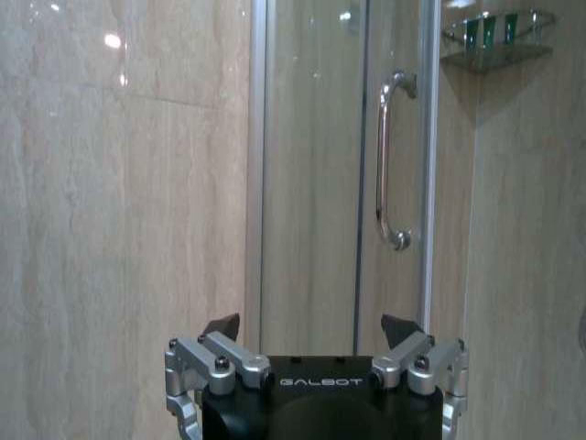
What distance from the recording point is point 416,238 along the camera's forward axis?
350 mm

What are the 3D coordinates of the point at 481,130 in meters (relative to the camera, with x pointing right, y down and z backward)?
(0.672, -0.251, -1.049)

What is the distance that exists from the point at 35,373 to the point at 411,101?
724 mm

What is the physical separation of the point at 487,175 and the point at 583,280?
35.2 centimetres

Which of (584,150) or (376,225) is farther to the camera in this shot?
(584,150)

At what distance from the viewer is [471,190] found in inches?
42.51

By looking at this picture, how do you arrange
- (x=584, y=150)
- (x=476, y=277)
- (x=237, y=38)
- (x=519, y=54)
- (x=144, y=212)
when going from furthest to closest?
(x=476, y=277), (x=519, y=54), (x=584, y=150), (x=237, y=38), (x=144, y=212)

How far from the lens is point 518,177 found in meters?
0.938

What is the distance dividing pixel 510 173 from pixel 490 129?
0.140 meters

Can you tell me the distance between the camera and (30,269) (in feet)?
1.766

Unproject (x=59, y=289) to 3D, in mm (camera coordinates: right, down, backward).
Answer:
(-440, 92, -559)

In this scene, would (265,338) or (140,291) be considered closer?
(140,291)

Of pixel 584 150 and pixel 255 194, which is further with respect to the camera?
pixel 584 150

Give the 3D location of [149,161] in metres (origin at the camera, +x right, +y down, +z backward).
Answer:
(-0.298, -0.097, -0.615)

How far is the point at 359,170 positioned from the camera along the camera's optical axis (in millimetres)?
389

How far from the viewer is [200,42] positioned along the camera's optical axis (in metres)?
0.647

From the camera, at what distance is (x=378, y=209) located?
347mm

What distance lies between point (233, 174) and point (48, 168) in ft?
1.124

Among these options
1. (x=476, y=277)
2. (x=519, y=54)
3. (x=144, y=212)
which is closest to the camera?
(x=144, y=212)

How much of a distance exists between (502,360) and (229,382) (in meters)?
1.132

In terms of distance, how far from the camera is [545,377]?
85.6 cm

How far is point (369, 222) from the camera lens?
1.233 ft

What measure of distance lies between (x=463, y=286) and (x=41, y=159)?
1253 millimetres
